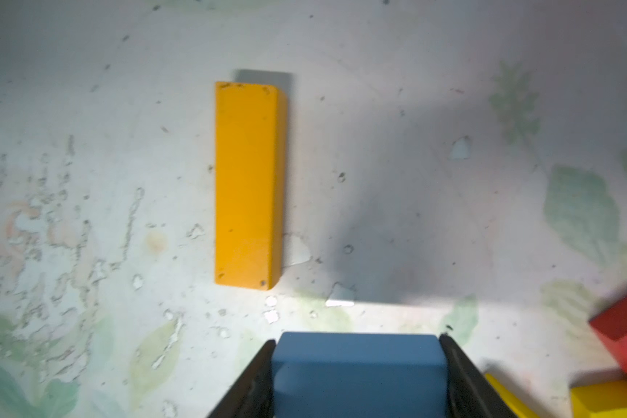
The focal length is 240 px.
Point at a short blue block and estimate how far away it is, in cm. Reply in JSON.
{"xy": [359, 374], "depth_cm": 7.5}
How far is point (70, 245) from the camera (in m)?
0.146
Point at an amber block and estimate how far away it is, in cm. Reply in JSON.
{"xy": [246, 182], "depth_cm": 11.4}
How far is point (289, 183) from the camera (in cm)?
12.8
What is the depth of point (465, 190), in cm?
12.1
